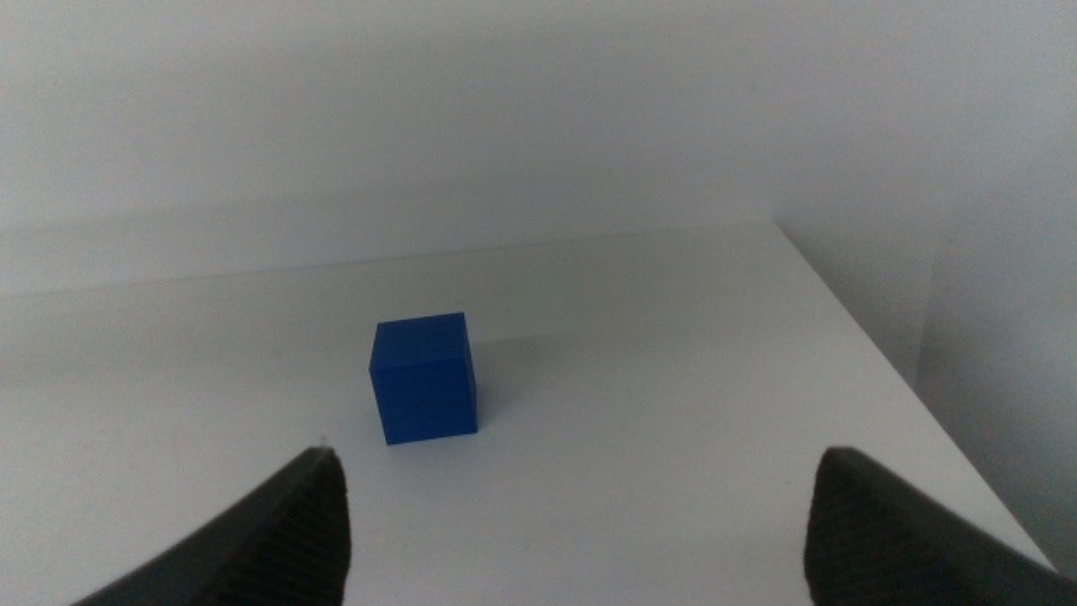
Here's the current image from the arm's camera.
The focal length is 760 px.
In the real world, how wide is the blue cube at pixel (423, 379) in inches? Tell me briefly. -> Somewhere near 2.1 inches.
